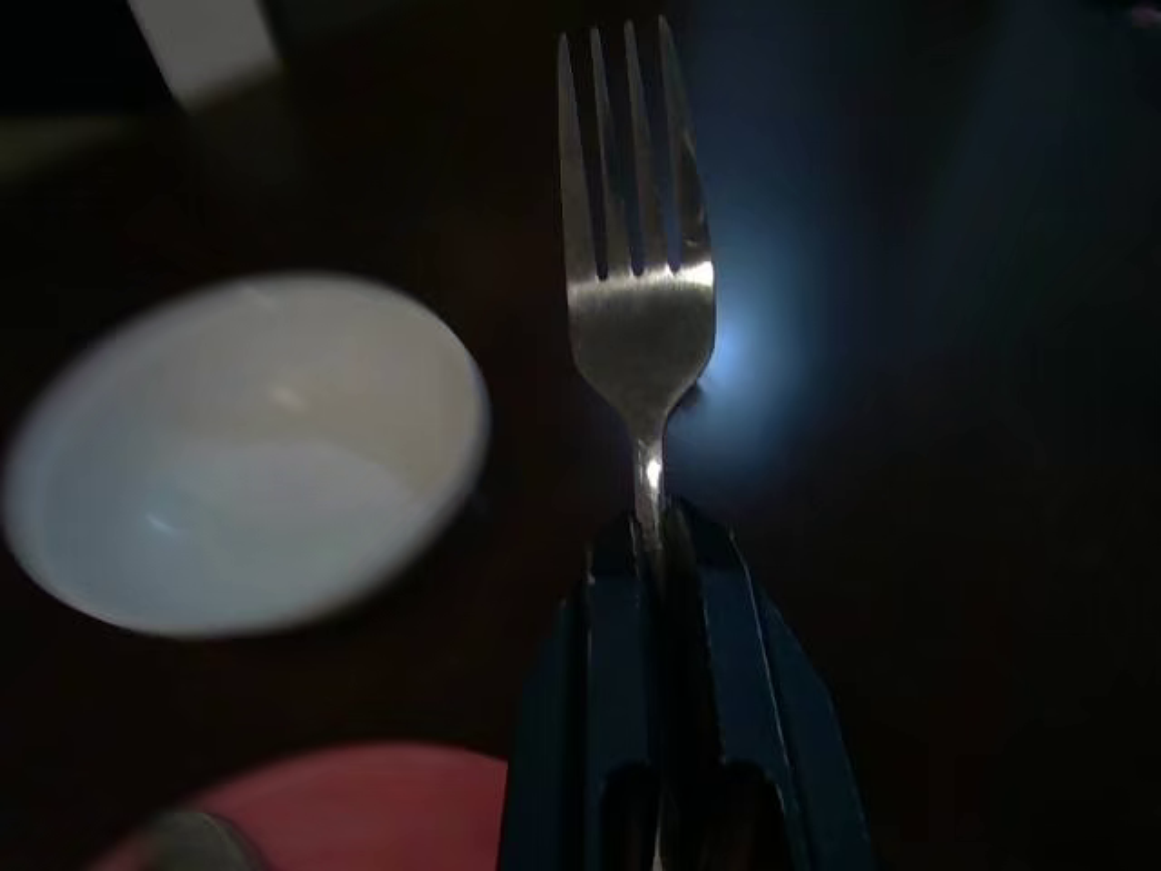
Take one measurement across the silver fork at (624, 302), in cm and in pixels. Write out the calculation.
True span ~ 2.4 cm
Edges: (568, 307), (713, 296)
Span in pixels = sqrt((713 - 568)**2 + (307 - 296)**2) = 145 px
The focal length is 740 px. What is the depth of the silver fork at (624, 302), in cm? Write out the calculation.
Depth = focal length * true span / span in pixels = 740 * 2.4 / 145 = 12.2 cm
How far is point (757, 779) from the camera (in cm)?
6.5
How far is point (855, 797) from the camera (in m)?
0.065
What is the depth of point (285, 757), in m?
0.215
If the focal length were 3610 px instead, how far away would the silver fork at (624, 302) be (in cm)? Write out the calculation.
Depth = focal length * true span / span in pixels = 3610 * 2.4 / 145 = 59.8 cm
